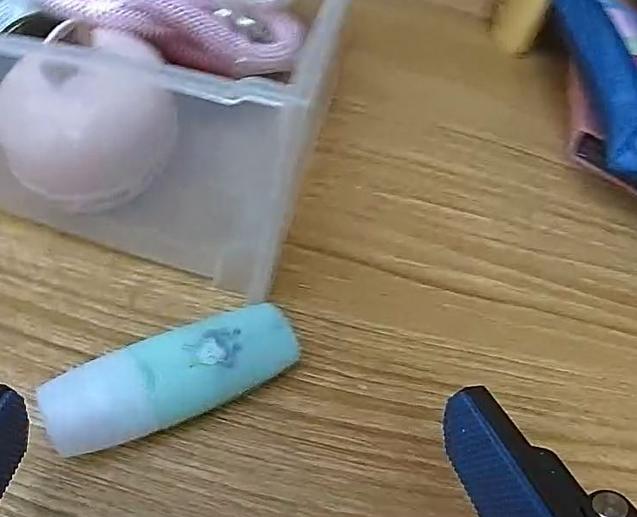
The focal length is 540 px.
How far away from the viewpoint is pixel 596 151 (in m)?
0.251

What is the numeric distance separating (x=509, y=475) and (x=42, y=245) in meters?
0.152

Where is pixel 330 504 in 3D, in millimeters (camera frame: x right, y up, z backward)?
(5, -64, -131)

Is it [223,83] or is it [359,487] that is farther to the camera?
[359,487]

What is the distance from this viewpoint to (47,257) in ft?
0.519

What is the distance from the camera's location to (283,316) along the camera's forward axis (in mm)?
150

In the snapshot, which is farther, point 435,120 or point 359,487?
point 435,120

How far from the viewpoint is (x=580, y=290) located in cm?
20.1

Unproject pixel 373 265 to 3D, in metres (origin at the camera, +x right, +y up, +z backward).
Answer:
(0.019, -0.003, -0.186)

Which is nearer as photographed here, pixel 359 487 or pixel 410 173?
pixel 359 487

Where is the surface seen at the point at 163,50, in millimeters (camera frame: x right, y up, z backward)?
(-54, 76, -178)

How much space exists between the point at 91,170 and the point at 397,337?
105 mm

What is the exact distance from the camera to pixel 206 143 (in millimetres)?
117

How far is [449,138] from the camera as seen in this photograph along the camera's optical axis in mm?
245

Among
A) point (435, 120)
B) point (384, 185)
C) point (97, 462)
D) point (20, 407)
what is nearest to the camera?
point (20, 407)

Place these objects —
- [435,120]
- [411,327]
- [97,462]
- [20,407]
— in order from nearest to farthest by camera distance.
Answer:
[20,407]
[97,462]
[411,327]
[435,120]

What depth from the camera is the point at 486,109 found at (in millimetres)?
271

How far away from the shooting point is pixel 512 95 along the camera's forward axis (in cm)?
28.9

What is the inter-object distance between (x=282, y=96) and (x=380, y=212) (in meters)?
0.105

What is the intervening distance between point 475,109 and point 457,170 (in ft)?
0.189

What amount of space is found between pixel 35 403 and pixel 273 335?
0.227 ft

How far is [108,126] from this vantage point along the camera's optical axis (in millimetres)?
118

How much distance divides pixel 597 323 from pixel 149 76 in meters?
0.183
